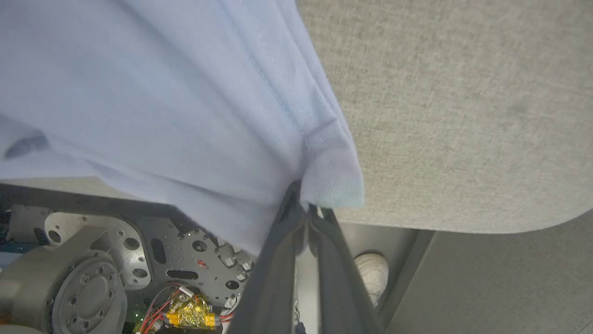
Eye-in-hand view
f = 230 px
* **measured depth of the surface at <176, 289>:** 0.408 m
* **Euclidean the surface at <164, 269>–the surface at <176, 289>:** 0.049 m
* **the surface at <164, 269> depth value:** 0.393 m
